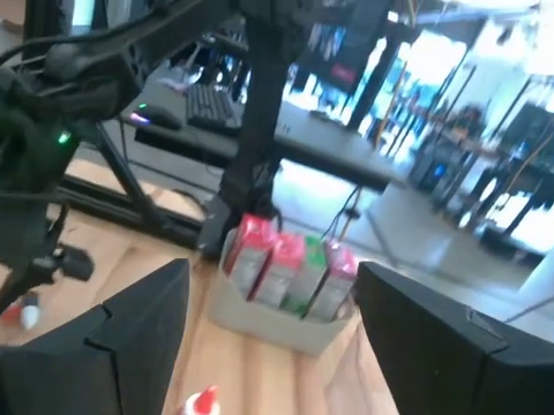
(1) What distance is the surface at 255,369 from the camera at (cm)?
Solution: about 47.0 centimeters
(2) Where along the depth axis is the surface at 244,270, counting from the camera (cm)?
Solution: about 50.2 centimeters
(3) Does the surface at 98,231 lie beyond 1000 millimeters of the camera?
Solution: no
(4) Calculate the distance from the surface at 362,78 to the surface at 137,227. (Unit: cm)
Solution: about 62.7 centimeters
